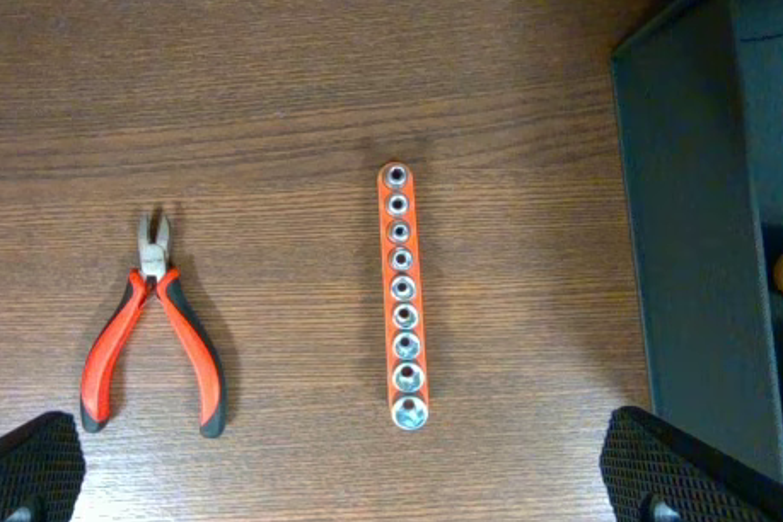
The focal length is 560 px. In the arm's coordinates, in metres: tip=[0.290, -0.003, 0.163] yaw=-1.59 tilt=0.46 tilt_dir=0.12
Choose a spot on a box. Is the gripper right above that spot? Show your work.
Box: pixel (756, 52)
Where the gripper would land: (368, 313)
Offset right in the image ≈ 0.179 m
Offset up in the image ≈ 0.124 m
Image right, in the arm's axes = (cos(yaw), sin(yaw)) = (cos(-1.59), sin(-1.59)) = (-0.019, -1.000)
Image up, in the arm's axes = (-sin(yaw), cos(yaw)) = (1.000, -0.019)
Move = offset right * image right + offset up * image up = 0.179 * (-0.019, -1.000) + 0.124 * (1.000, -0.019) = (0.121, -0.181) m
New position = tip + move = (0.290, -0.003) + (0.121, -0.181) = (0.411, -0.184) m
Length of the move = sqrt(0.121^2 + (-0.181)^2) = 0.218 m
Lined up (within 0.02 m)? 0.218 >= 0.02, so no
